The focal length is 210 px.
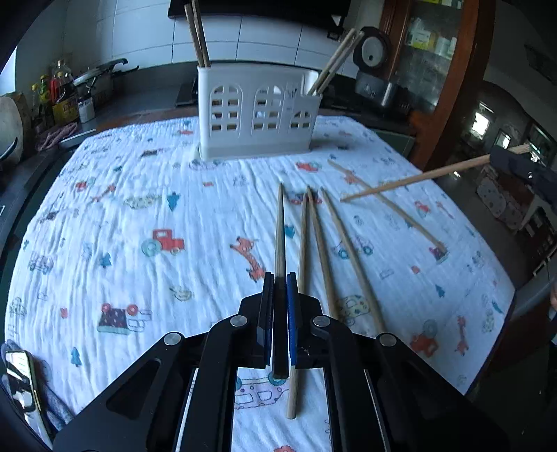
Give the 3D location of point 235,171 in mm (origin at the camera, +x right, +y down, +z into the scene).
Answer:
(-64, -75, 291)

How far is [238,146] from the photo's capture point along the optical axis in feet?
1.01

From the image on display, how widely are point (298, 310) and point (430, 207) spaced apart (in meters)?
0.36

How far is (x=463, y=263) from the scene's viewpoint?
0.768 feet

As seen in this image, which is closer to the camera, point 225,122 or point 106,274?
point 106,274

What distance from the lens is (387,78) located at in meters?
0.98

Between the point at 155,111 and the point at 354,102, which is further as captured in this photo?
the point at 354,102

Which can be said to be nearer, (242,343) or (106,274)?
(242,343)

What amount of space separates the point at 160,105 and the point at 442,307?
2.748ft

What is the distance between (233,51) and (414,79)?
1.03 meters

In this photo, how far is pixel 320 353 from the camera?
66mm

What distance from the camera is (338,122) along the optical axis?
55.0cm

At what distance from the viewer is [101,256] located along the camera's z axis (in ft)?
0.53

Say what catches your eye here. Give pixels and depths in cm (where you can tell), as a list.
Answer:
- cloth (139, 216): 20.8 cm
- dark chopstick (280, 236)
- white utensil holder (258, 115): 28.0 cm
- phone (24, 379)
- light chopstick (418, 179)

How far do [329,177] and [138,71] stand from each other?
1.07 m

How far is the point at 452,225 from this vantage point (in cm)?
29.6

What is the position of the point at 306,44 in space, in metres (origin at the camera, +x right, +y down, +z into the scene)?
(0.138, -0.996, 0.866)

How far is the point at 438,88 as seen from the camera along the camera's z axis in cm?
73.9
